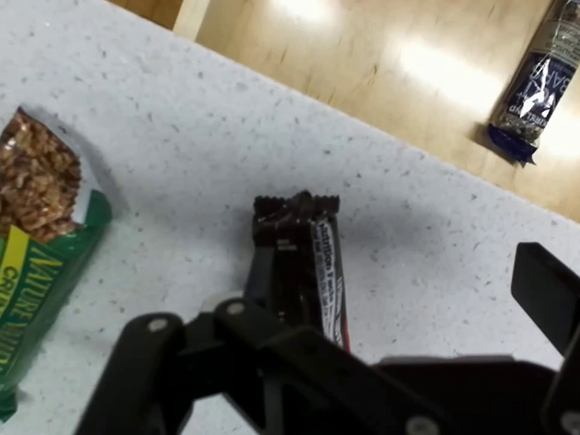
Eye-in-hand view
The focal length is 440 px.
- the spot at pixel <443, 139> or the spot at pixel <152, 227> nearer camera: spot at pixel <152, 227>
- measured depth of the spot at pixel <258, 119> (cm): 17.9
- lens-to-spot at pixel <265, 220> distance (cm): 17.4
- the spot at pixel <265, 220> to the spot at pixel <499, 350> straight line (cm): 12.9
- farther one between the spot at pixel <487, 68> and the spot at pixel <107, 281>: spot at pixel <487, 68>
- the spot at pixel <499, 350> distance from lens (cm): 20.5
